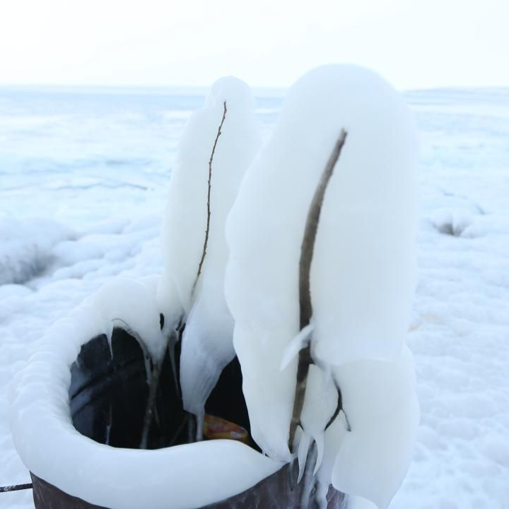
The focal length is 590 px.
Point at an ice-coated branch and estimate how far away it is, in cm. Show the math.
Pixel: (304, 278)
Edge pixels: (290, 447), (342, 129)
Apparent span = √((342 - 290)² + (447 - 129)²) = 322 px
Physical span ≈ 41.4 cm
Depth = focal length · physical span / apparent span = 590 · 41.4 / 322 = 75.9 cm
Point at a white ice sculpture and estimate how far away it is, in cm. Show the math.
Pixel: (203, 235)
Edge pixels: (198, 422), (220, 80)
Apparent span = √((220 - 198)² + (422 - 80)²) = 343 px
Physical span ≈ 65.9 cm
Depth = focal length · physical span / apparent span = 590 · 65.9 / 343 = 113.4 cm
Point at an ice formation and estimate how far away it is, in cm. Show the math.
Pixel: (338, 264)
Edge pixels: (326, 474), (334, 65)
Apparent span = √((334 - 326)² + (474 - 65)²) = 409 px
Physical span ≈ 52.4 cm
Depth = focal length · physical span / apparent span = 590 · 52.4 / 409 = 75.6 cm
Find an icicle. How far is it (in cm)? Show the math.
Pixel: (302, 453)
Edge pixels: (299, 483), (302, 428)
Apparent span = √((302 - 299)² + (483 - 428)²) = 55 px
Physical span ≈ 7.8 cm
Depth = focal length · physical span / apparent span = 590 · 7.8 / 55 = 83.7 cm
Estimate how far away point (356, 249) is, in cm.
74.2
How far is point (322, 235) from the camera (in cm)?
75.1
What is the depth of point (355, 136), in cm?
73.0
